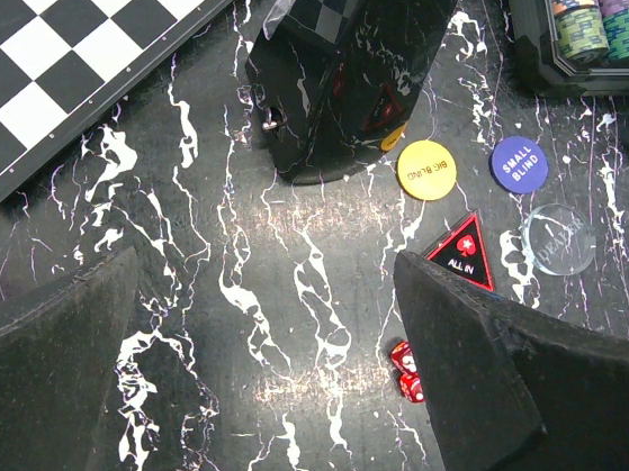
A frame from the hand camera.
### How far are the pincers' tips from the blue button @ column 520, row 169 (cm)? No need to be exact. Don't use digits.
Twenty-nine centimetres.

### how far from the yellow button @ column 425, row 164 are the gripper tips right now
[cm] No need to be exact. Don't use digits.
Twenty-four centimetres.

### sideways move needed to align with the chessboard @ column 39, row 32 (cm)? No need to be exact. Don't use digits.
Left by sixteen centimetres.

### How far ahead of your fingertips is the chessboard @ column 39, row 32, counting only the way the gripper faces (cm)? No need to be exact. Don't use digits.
Twenty-two centimetres.

